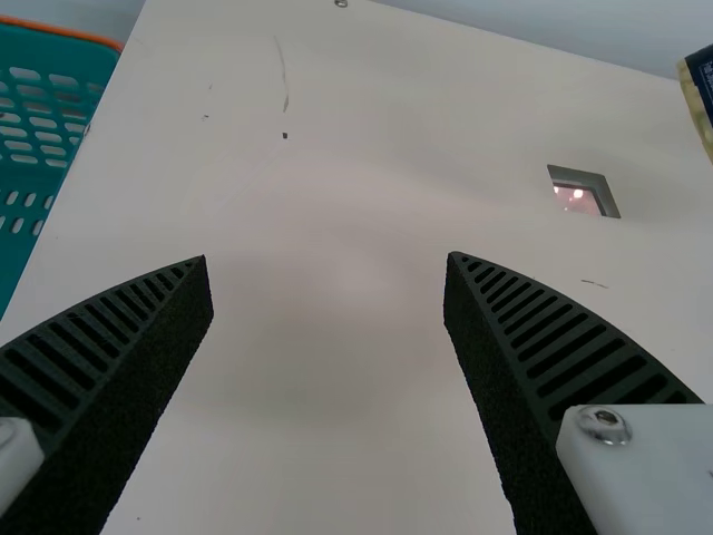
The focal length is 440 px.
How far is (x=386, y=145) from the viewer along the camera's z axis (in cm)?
35.5

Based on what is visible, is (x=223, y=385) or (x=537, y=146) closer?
(x=223, y=385)

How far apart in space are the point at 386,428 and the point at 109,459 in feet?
0.593

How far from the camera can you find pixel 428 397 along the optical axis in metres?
0.258

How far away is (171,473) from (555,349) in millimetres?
193

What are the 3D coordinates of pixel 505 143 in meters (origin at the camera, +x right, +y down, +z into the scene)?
(0.136, -0.108, 0.397)

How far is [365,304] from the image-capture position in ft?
0.911

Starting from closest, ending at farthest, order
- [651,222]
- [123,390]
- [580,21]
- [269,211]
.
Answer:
[123,390] → [269,211] → [651,222] → [580,21]

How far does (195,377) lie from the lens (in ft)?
0.752

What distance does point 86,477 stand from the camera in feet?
0.247

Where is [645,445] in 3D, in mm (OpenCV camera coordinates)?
(43, 27, 64)

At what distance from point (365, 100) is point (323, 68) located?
49mm

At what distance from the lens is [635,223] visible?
389mm

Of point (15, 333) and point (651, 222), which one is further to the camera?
point (651, 222)

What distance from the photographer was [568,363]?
0.085 metres

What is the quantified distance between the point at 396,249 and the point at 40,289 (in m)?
0.212

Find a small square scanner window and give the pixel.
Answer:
(580, 195)

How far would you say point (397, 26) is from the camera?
17.55 inches
